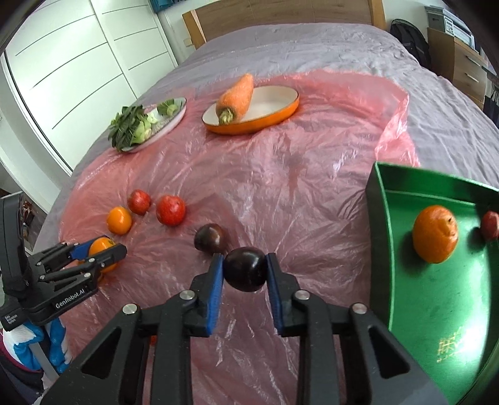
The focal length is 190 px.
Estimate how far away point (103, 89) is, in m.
0.772
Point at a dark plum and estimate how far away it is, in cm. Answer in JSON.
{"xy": [245, 273], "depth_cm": 10.5}
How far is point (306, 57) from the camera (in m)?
0.460
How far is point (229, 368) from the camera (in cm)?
10.0
